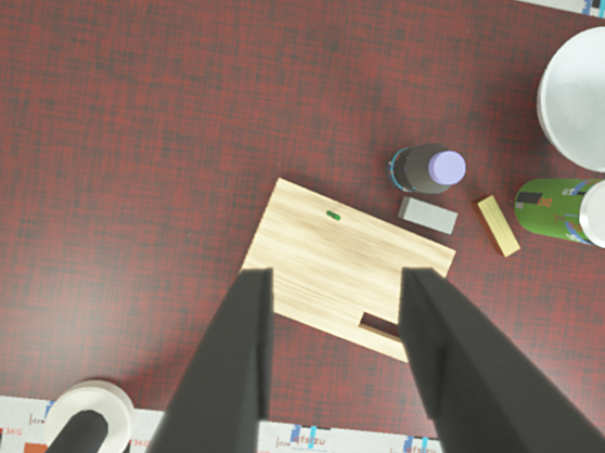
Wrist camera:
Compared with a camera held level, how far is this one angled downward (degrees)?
81
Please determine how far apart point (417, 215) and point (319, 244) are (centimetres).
11.7
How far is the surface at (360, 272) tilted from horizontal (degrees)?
0
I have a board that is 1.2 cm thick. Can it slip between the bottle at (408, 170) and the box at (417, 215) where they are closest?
No
